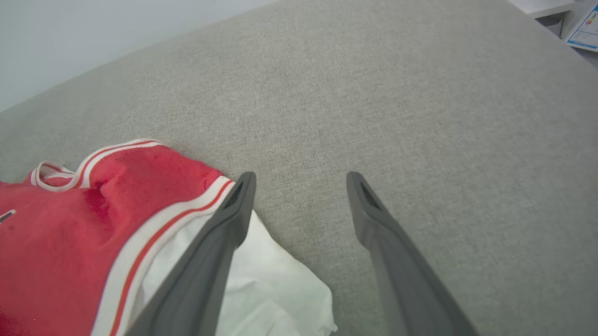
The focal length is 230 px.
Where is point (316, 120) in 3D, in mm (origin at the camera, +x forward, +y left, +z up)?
(200, -17, 40)

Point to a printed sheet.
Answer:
[584, 32]

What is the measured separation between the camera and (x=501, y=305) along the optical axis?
120mm

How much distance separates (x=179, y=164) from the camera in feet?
0.579

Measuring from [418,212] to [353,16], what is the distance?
244 millimetres

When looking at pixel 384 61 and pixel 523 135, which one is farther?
pixel 384 61

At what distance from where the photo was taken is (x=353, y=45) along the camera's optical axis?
241 mm

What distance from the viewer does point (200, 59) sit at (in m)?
0.291

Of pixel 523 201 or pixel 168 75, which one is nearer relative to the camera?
pixel 523 201

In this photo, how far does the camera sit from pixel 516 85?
0.183 m

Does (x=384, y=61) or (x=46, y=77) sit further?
(x=46, y=77)

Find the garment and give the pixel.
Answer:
[69,224]

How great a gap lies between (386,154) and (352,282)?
0.094 metres

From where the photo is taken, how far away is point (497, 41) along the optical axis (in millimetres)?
212

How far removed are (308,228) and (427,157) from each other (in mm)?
103

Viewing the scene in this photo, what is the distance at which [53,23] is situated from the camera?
1.139 feet

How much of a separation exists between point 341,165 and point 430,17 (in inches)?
8.37

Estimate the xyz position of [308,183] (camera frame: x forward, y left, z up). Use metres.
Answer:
(0.175, -0.008, -0.014)

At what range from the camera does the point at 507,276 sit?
126 mm
